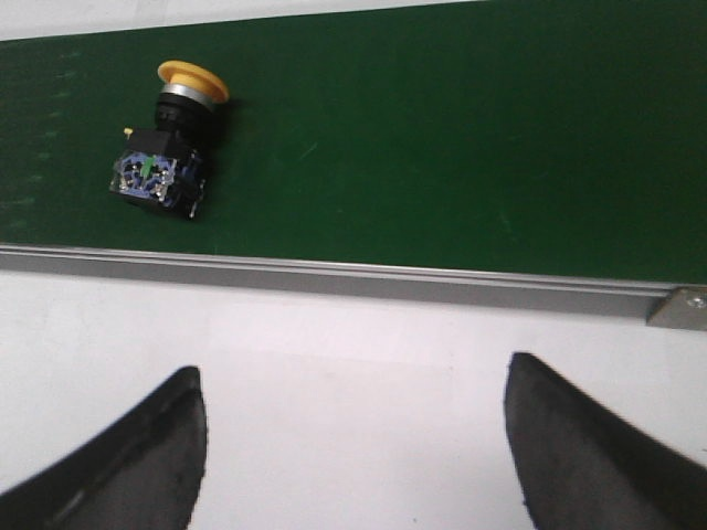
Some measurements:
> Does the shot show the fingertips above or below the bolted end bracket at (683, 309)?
Below
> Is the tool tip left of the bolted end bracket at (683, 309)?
Yep
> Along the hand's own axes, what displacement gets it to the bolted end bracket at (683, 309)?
Right 5.7 in, down 1.5 in and forward 4.9 in
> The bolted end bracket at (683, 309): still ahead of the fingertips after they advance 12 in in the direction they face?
Nope
